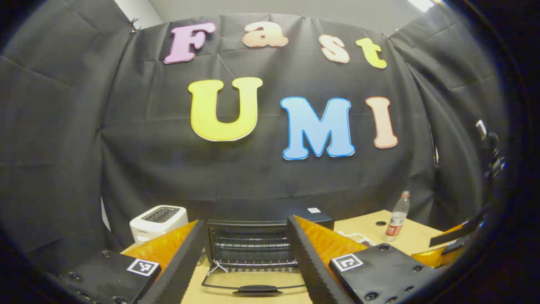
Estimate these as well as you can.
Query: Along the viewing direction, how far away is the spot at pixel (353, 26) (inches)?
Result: 37.0 in
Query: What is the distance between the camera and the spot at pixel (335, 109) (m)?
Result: 0.829 m
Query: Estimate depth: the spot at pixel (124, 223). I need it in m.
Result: 0.637 m
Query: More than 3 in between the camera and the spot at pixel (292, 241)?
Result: yes
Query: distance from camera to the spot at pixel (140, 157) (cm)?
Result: 67.1 cm
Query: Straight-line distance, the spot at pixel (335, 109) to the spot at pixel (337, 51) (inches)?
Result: 18.2 in
